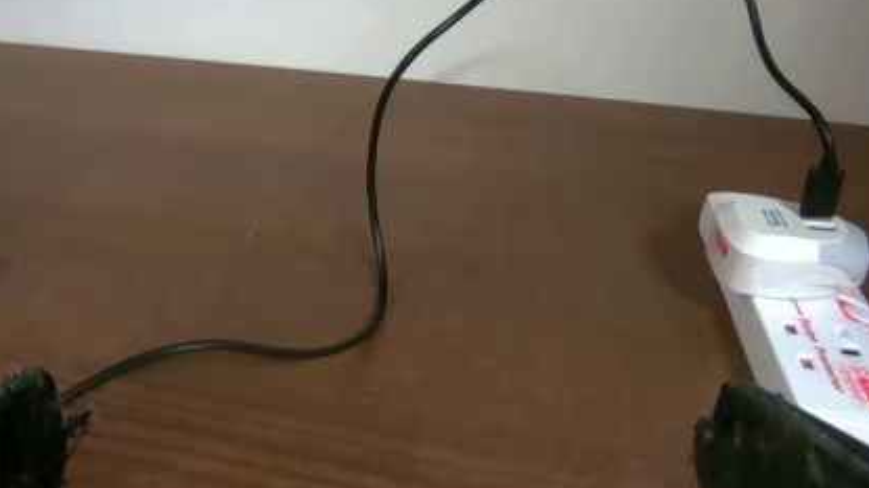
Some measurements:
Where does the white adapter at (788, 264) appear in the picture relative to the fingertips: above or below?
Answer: above
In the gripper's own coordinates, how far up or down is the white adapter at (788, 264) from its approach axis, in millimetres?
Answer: down by 113 mm
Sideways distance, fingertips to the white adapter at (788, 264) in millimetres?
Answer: right by 194 mm
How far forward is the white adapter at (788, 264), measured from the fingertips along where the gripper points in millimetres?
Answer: around 209 mm
